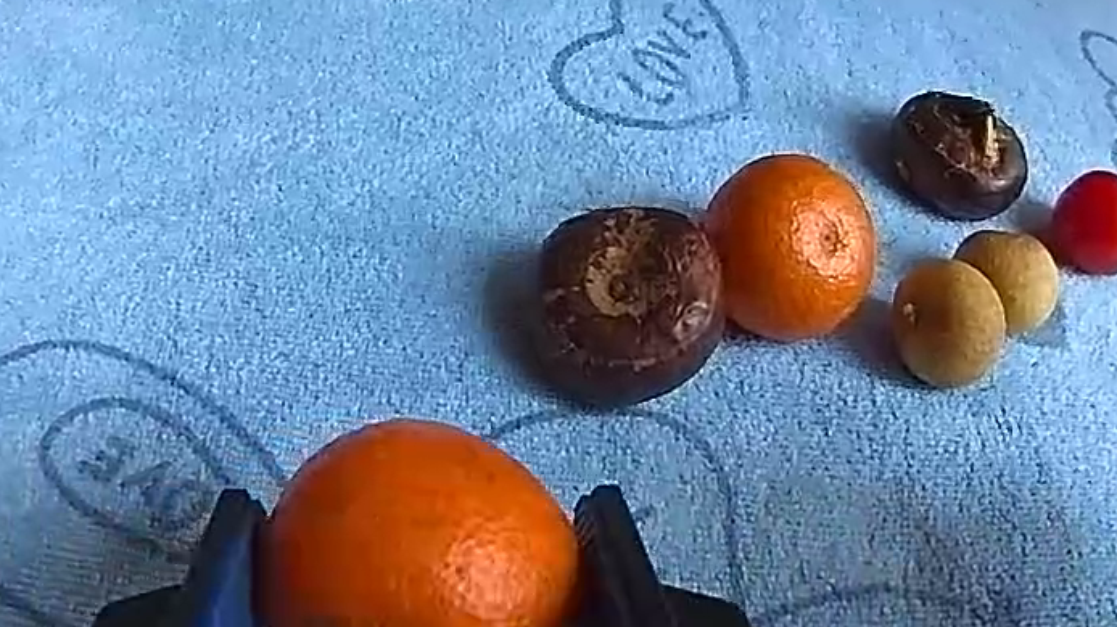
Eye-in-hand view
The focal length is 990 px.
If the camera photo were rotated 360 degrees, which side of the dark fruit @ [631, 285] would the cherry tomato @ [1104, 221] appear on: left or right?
Right.
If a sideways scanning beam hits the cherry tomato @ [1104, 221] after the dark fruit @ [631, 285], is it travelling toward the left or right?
Right.
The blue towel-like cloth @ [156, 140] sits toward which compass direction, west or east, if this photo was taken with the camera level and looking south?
East.
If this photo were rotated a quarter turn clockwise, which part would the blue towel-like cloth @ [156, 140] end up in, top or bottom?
Top.
